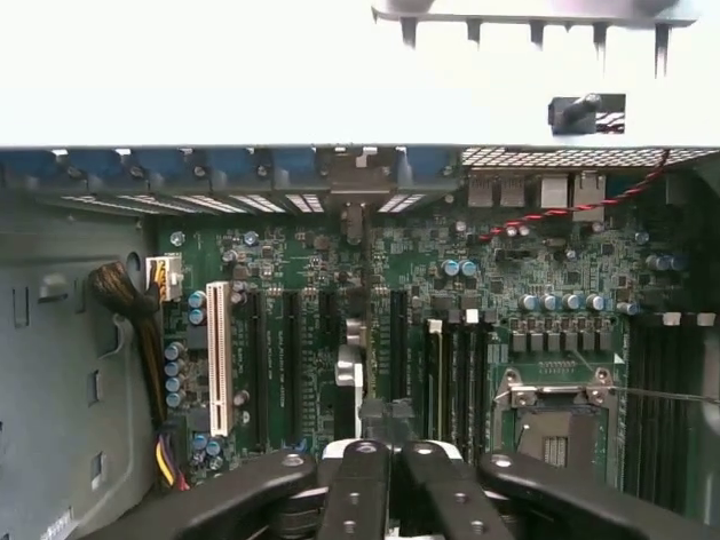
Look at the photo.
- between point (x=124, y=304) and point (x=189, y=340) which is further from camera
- point (x=189, y=340)
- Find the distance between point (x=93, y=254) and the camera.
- 8 inches
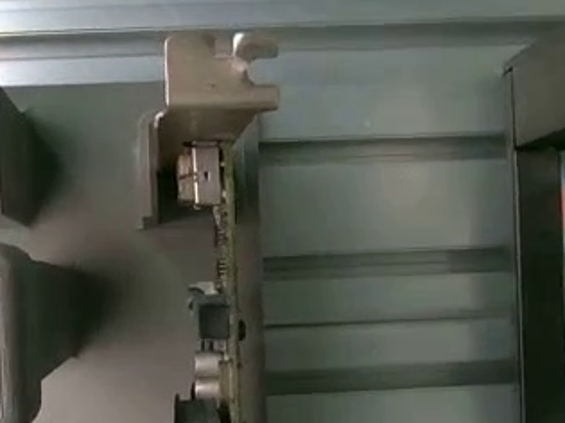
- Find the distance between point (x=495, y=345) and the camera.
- 10 inches
